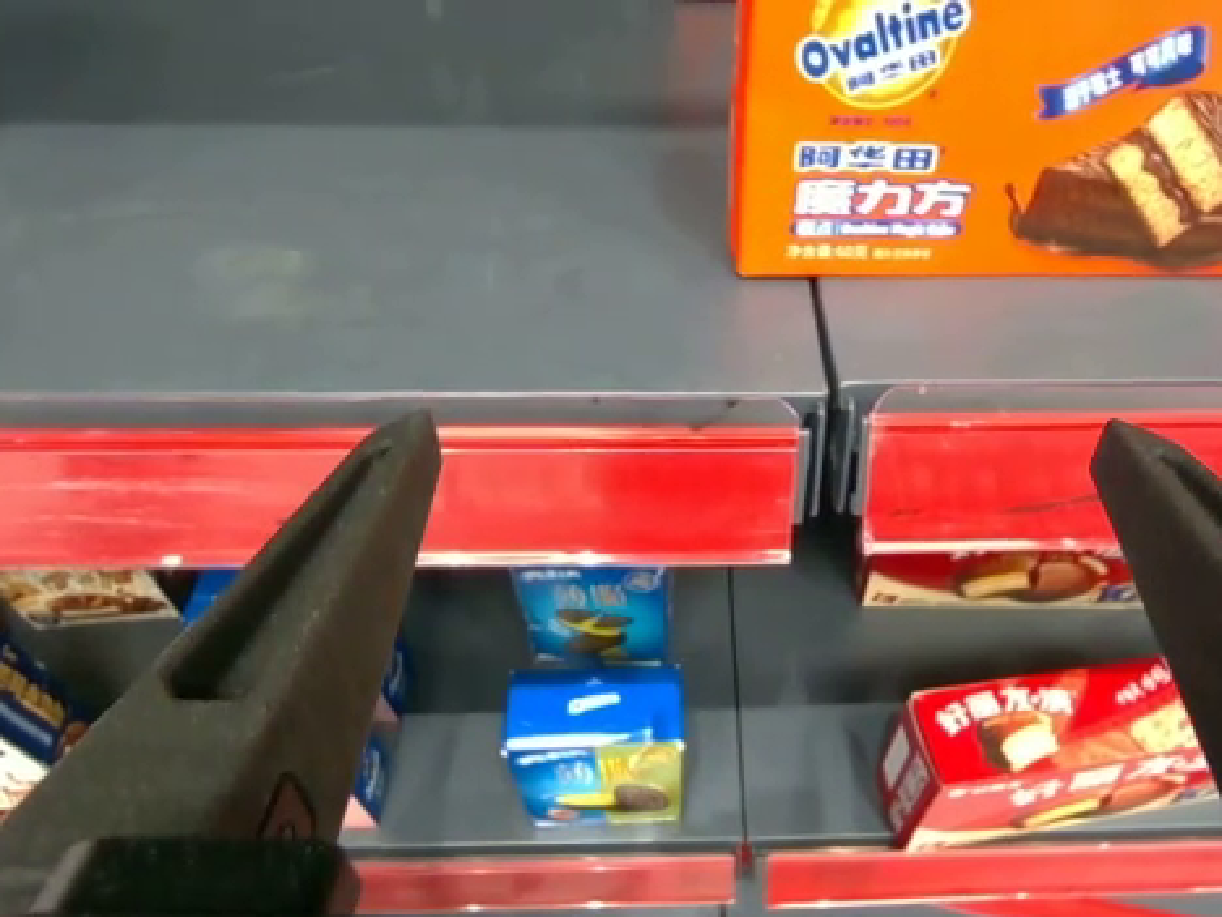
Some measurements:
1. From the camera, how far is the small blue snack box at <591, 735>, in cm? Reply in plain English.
The z-distance from the camera to the small blue snack box at <591, 735> is 46.0cm.
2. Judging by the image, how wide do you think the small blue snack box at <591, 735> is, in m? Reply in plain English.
To fit around the small blue snack box at <591, 735>, the fingers should spread 0.098m.
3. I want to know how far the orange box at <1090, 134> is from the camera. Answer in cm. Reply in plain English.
From the viewpoint of this photo, the orange box at <1090, 134> is 22.2cm away.
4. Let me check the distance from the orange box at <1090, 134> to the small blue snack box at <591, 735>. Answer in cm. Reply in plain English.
A string stretched from the orange box at <1090, 134> to the small blue snack box at <591, 735> would measure 37.3cm.
